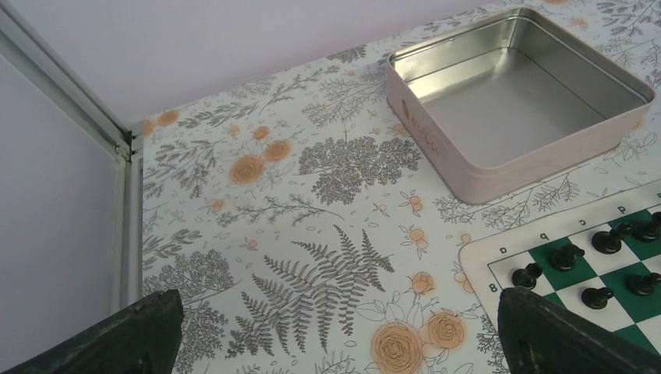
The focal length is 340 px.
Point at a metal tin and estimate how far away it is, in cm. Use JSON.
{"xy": [513, 101], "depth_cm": 37.9}
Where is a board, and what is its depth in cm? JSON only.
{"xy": [501, 253], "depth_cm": 28.6}
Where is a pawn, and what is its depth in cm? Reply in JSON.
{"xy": [606, 239], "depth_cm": 27.2}
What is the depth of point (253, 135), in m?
0.41
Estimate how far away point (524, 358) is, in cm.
8.2
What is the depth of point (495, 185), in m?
0.29
